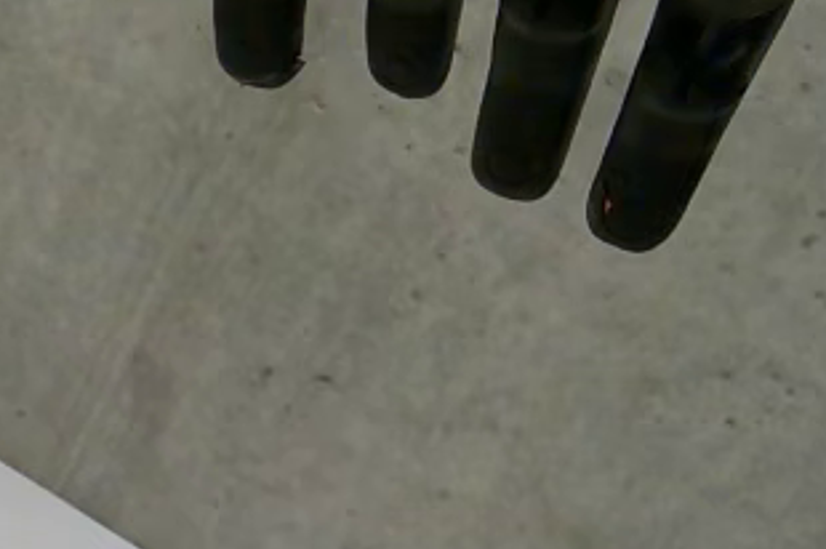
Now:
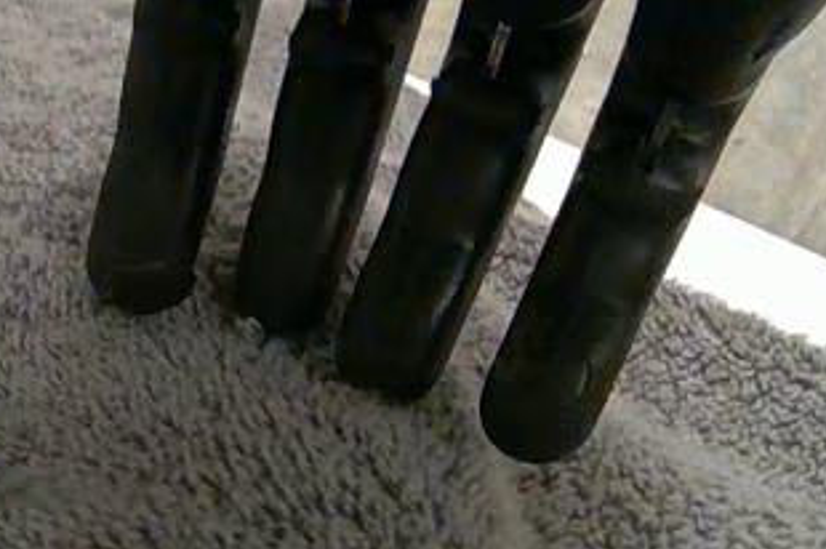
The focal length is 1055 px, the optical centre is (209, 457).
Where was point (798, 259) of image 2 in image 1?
[51, 513]
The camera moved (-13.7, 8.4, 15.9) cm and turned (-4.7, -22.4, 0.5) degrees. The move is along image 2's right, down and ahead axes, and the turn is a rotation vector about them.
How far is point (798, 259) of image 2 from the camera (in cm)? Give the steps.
Match in image 1: (51, 513)
Lens distortion: small
With the camera's turn undone = (51, 513) rotated by (4.7, 22.4, -0.5) degrees = (470, 425)
Disparity in x = 470 - 798 = -328 px
Pixels from centre = 470 - 209 = 261 px
Depth = (focal length × move right - pixels from centre × move ahead) / disparity = (1055 × (-13.7) - 261 × 15.9) / (-328) = (-14453.5 - 4149.9) / (-328) = -18603.4 / (-328) = 56.7 cm
